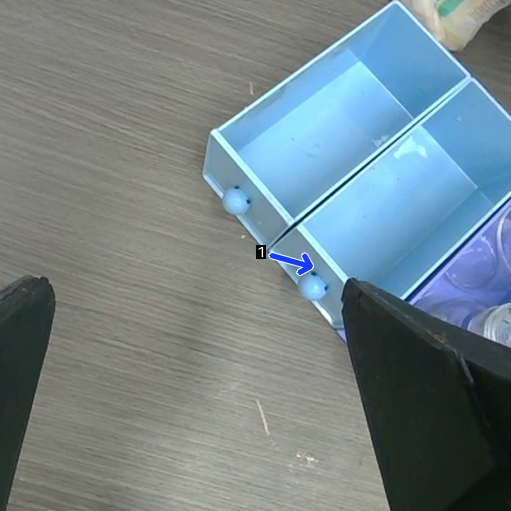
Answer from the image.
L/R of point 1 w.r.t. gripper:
right
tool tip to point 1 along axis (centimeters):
10.3
